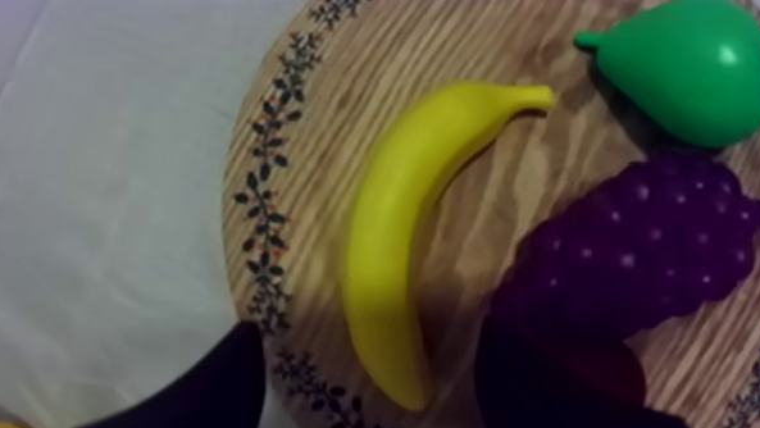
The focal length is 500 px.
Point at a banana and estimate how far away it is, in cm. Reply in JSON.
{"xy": [403, 244], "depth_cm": 20.9}
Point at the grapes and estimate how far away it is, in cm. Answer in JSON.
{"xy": [638, 256], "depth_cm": 16.6}
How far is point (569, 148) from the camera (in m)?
0.220
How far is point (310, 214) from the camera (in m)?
0.242
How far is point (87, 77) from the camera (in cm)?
30.2
